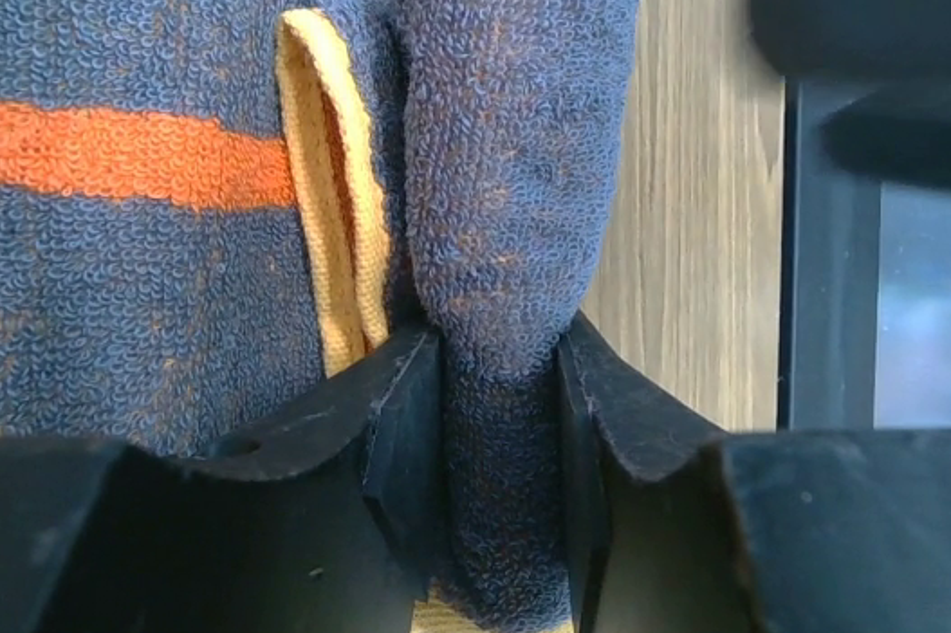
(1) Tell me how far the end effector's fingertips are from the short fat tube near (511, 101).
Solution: 5.5 centimetres
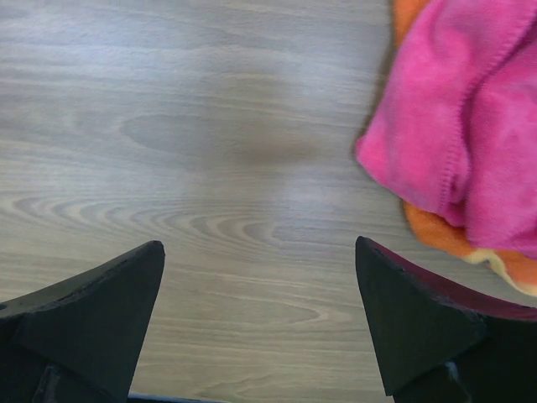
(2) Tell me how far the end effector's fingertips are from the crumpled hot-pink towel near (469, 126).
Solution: 15.3 centimetres
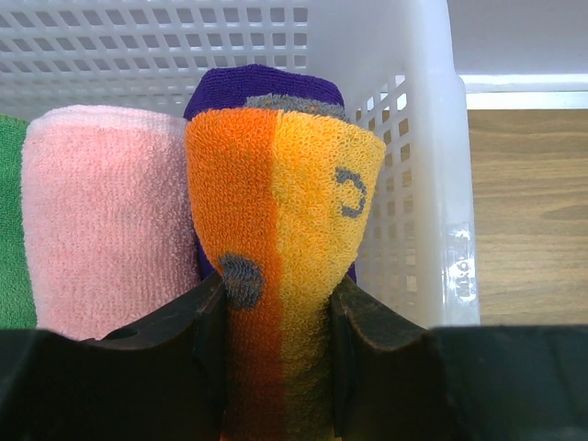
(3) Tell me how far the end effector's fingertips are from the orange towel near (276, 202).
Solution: 6.1 centimetres
